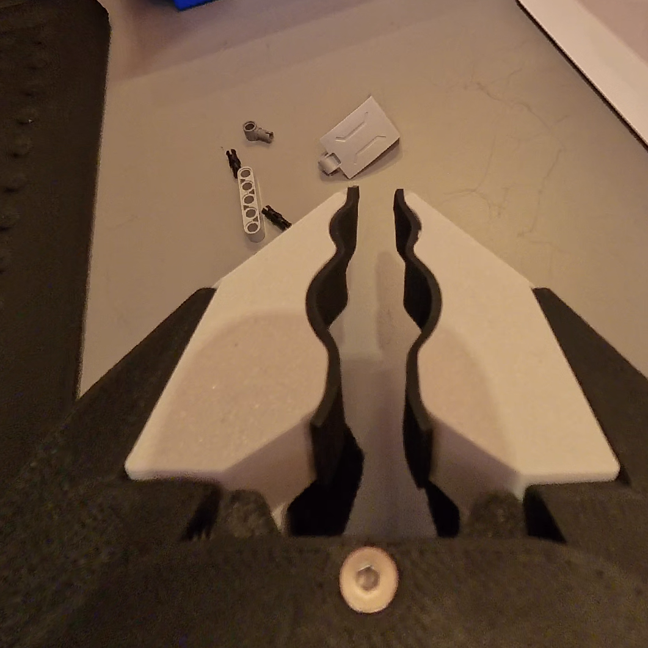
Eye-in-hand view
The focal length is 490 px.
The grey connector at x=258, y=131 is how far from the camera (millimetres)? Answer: Around 243 millimetres.
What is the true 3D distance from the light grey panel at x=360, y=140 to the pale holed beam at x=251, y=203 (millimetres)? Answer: ~59 millimetres
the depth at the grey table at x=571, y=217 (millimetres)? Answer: I'd estimate 205 millimetres.
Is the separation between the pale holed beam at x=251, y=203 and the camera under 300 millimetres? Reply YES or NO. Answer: YES.
